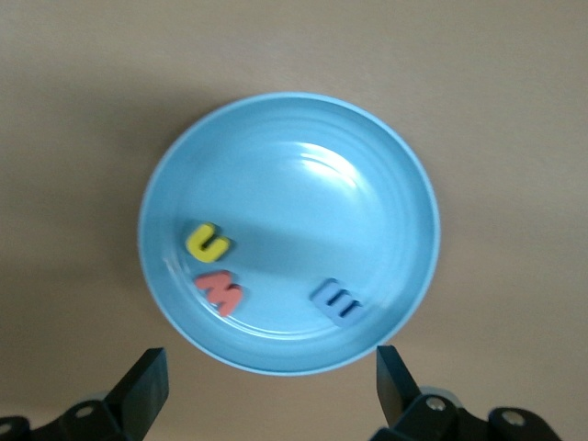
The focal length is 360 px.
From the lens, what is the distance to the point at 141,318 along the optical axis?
0.267 metres

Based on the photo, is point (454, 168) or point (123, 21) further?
point (454, 168)

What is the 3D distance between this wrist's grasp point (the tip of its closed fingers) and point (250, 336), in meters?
0.107

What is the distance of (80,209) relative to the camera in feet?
0.791

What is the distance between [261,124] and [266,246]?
0.084 metres

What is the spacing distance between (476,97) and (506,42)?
0.123ft

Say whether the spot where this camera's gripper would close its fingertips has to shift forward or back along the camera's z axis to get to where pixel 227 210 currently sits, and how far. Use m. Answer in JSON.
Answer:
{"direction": "forward", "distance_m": 0.079}

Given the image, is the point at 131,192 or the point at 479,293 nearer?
the point at 131,192

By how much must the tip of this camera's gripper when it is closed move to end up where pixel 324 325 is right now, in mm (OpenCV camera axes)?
(32, 18, 104)

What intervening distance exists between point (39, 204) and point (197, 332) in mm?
138

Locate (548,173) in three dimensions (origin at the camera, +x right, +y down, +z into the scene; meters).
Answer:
(0.182, -0.035, 0.254)

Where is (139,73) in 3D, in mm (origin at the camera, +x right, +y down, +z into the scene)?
(-98, -92, 220)

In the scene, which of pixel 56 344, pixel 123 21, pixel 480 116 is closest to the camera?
pixel 123 21

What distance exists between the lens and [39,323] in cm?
26.3

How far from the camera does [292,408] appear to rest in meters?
0.298

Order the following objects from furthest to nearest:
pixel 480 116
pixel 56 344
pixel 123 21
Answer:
pixel 56 344 > pixel 480 116 > pixel 123 21

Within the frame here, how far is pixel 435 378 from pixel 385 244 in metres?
0.136

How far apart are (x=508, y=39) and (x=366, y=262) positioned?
0.173 m

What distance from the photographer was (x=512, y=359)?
0.298 m

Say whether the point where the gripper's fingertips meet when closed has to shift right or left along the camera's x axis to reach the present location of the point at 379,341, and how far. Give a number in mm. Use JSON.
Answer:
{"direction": "right", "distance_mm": 71}

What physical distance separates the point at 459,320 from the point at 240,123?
0.226 m

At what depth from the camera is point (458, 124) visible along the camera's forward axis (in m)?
0.241

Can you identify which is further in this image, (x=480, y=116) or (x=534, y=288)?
(x=534, y=288)

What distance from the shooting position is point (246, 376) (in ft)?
0.941

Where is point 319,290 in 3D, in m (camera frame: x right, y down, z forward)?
(0.017, 0.051, 0.263)

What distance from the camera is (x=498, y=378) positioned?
302mm

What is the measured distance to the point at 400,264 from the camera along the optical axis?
0.834 ft
